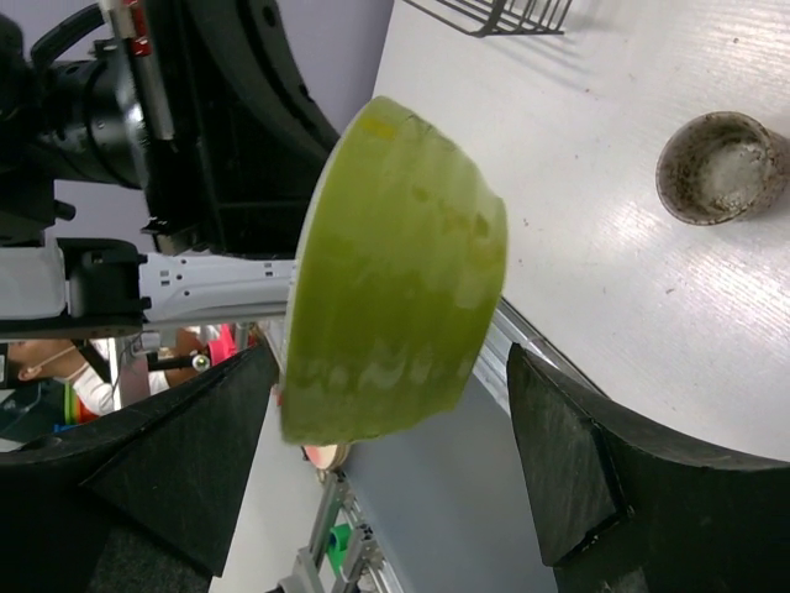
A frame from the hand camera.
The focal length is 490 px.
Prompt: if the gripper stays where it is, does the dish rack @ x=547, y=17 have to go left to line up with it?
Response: yes

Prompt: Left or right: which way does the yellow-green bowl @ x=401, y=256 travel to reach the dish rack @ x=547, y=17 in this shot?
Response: right

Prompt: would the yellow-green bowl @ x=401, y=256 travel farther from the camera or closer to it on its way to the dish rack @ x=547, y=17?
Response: farther

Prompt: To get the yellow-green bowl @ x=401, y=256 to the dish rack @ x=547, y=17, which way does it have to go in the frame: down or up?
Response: up

